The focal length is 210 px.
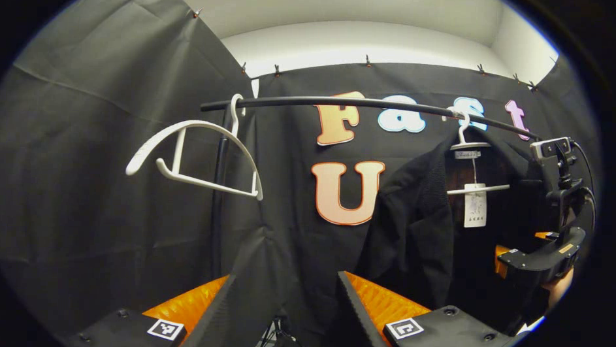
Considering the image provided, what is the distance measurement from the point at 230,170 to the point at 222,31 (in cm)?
218.4

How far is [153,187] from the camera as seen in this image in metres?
0.443

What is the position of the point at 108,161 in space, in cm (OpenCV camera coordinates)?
(-44.4, -3.8, 30.7)

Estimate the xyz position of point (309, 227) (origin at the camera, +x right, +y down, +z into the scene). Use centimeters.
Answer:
(1.2, 28.7, 95.7)

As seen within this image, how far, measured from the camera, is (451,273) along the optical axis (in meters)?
0.257

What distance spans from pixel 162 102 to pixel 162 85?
0.063 metres

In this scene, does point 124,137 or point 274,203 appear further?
point 274,203

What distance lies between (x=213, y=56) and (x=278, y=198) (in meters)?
0.829

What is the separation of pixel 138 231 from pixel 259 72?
1279mm

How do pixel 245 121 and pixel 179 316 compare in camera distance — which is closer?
pixel 179 316

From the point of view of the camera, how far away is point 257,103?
361mm

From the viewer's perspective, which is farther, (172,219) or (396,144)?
(396,144)

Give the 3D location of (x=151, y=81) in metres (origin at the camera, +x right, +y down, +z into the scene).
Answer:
(-0.433, -0.306, 0.410)

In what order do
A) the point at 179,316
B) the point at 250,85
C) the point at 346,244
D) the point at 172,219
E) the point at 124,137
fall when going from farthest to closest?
the point at 250,85 → the point at 346,244 → the point at 172,219 → the point at 124,137 → the point at 179,316

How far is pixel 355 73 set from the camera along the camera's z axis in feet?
3.450

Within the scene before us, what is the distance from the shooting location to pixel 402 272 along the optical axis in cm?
33.1

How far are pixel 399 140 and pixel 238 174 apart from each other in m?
0.755

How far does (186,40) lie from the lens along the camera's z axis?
515mm

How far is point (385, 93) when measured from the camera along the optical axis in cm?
97.1

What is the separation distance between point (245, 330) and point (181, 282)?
1.551 feet

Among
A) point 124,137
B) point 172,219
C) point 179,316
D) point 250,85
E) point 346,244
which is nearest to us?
point 179,316

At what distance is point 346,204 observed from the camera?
894mm

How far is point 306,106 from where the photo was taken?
106.1 centimetres
